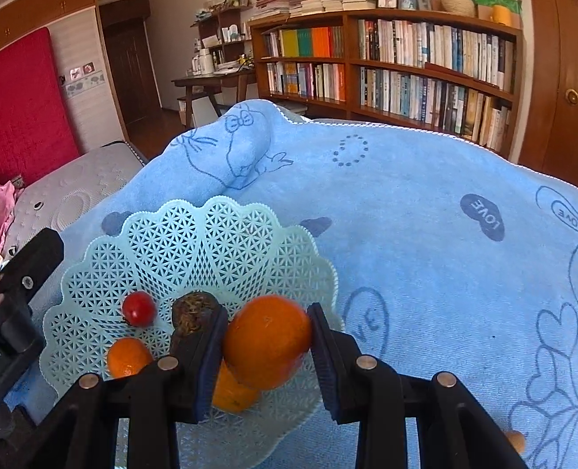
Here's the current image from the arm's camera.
**What distance is there between pixel [198, 240] and pixel [284, 198] (centimetres)? Leave out the unit.**
11.9

**Does pixel [56, 92] fall at a range of less than 390 centimeters from the camera?**
Yes

**Camera distance of pixel [458, 367] (centimetres)? Leave out the unit.**
15.7

**Does the gap between the lens and pixel [178, 274] exceed 32 centimeters?**
No

**How much further from the camera does pixel [284, 198] appear to be than pixel [198, 240] (centimetres)? Leave out the unit.**
7.9

**Camera-to-pixel [320, 28] range (centimetres)? Leave out the unit.**
121.7

**please estimate depth for pixel [312, 62]
In centimetres, please. Leave out the unit.**
138.1

